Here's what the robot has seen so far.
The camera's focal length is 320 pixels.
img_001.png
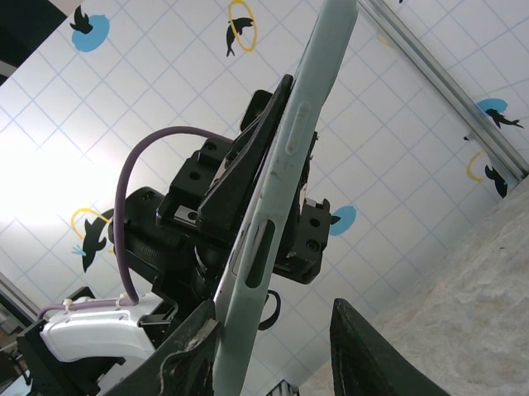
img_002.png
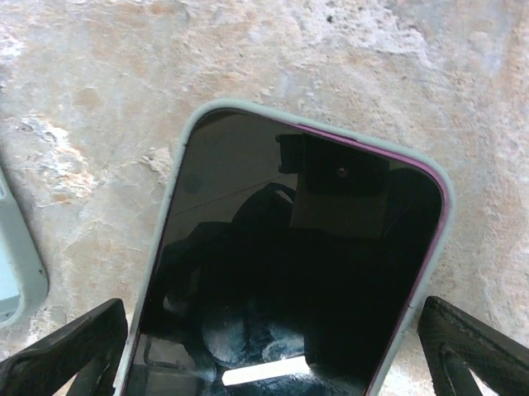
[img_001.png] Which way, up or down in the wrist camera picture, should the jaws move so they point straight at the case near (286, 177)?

up

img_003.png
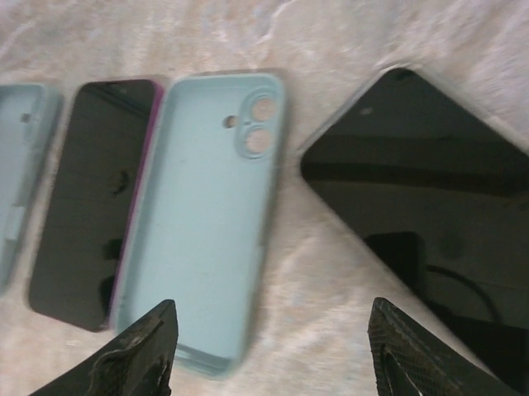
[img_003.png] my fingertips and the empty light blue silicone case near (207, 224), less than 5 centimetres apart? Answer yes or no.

no

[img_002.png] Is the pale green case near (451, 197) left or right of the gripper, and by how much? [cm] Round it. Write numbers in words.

five centimetres right

